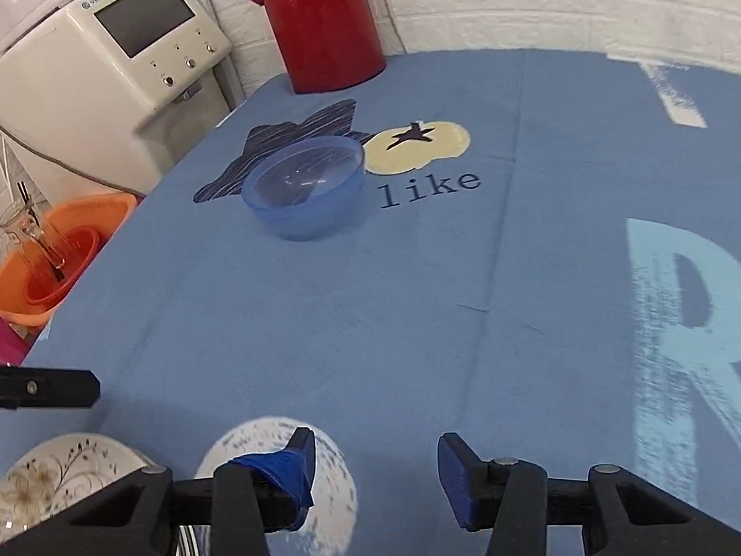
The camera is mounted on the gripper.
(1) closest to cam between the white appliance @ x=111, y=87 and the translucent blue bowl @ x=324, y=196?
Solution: The translucent blue bowl
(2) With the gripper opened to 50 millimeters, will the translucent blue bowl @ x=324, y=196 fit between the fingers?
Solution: Nope
